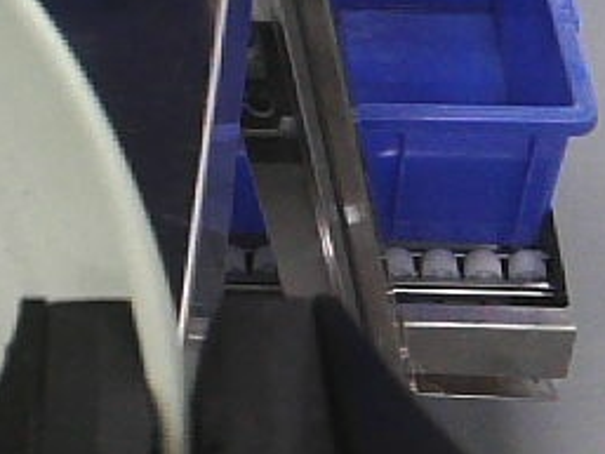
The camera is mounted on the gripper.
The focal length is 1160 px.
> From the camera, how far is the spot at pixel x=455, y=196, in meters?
approx. 0.983 meters
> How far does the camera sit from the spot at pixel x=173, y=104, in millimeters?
approx. 381 millimeters
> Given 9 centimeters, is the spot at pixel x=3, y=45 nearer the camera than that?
no
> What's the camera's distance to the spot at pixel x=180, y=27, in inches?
approx. 15.9 inches
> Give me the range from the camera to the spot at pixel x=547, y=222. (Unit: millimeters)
approx. 1032 millimeters
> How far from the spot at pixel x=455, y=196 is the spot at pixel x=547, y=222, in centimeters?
approx. 9.8 centimeters
